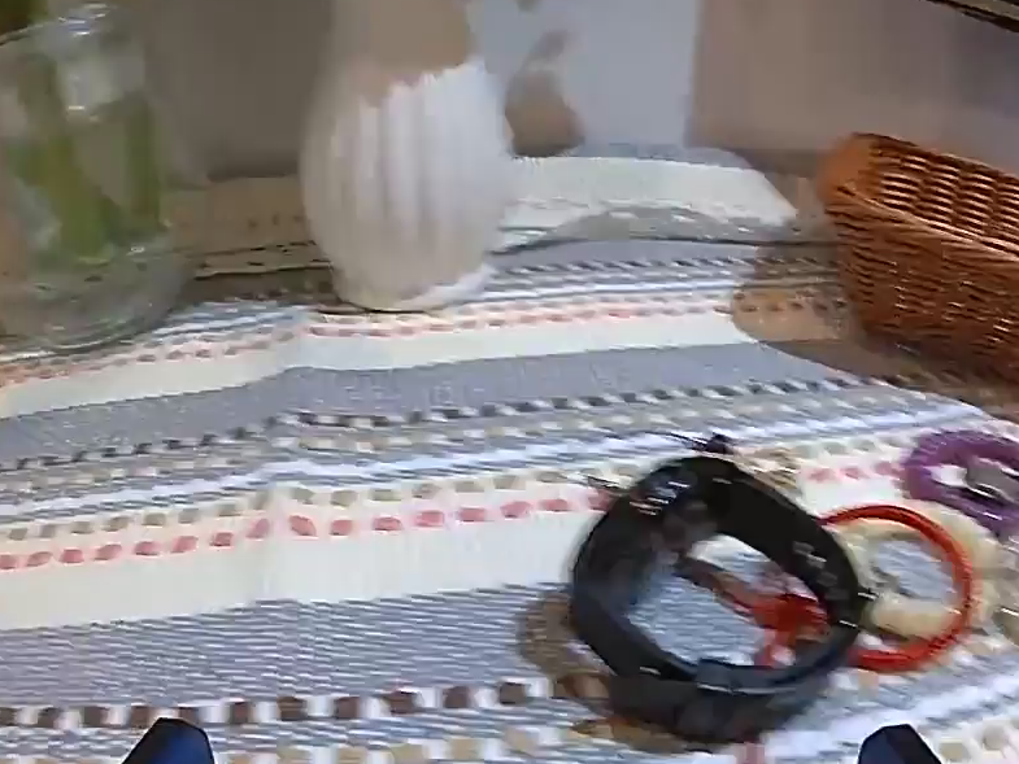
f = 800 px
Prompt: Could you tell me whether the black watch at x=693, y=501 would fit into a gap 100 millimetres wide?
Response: yes

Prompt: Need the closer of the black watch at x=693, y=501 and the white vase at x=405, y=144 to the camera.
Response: black watch

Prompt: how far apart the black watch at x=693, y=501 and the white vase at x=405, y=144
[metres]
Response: 0.191

